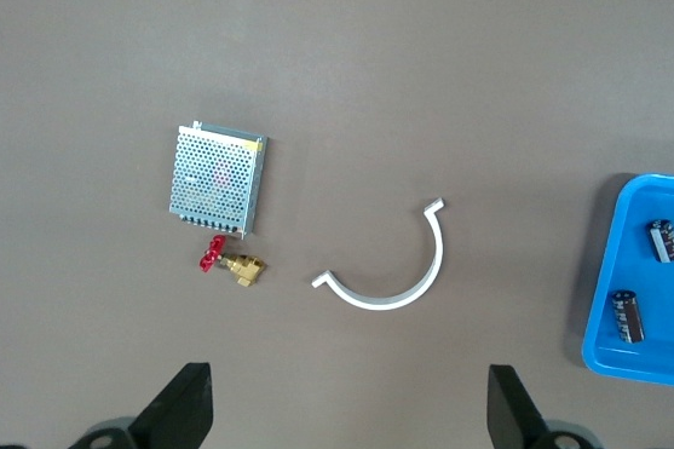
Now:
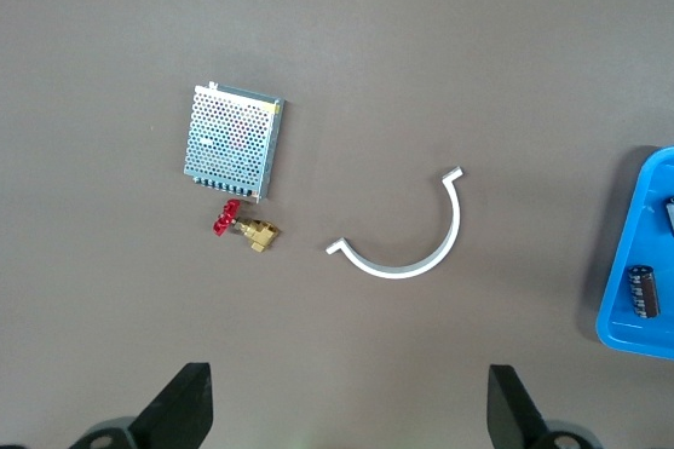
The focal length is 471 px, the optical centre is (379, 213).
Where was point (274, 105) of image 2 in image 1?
[256, 143]
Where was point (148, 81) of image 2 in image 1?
[133, 122]
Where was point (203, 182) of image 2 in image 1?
[189, 219]
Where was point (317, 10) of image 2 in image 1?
[297, 49]
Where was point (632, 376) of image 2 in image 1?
[621, 401]
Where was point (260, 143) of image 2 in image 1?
[244, 180]
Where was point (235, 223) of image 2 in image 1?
[221, 259]
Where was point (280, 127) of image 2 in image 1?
[263, 164]
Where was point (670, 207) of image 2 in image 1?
[654, 231]
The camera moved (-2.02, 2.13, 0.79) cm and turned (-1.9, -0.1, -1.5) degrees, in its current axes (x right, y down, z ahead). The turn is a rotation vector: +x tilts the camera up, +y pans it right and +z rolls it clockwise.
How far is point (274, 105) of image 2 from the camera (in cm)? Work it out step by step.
In image 1: (256, 143)
Lens distortion: small
Corrected for the turn = (256, 143) rotated by (1.9, 0.1, 1.5) degrees = (258, 124)
Parallax in y = 124 − 105 = 19 px
Pixels from centre = 124 − 213 = -89 px
Depth = (focal length × move down − pixels from centre × move ahead) ÷ parallax = (471 × 2.13 − (-89) × 0.79) ÷ 19 = (1003.23 − (-70.31)) ÷ 19 = 1073.54 ÷ 19 = 56.5 cm
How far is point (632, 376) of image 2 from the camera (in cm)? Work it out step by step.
In image 1: (621, 401)
Lens distortion: small
Corrected for the turn = (621, 401) rotated by (1.9, 0.1, 1.5) degrees = (614, 389)
Parallax in x = 614 − 632 = -18 px
Pixels from centre = 614 − 379 = 235 px
Depth = (focal length × move right − pixels from centre × move ahead) ÷ parallax = (471 × (-2.02) − 235 × 0.79) ÷ (-18) = (-951.42 − 185.65) ÷ (-18) = -1137.07 ÷ (-18) = 63.2 cm
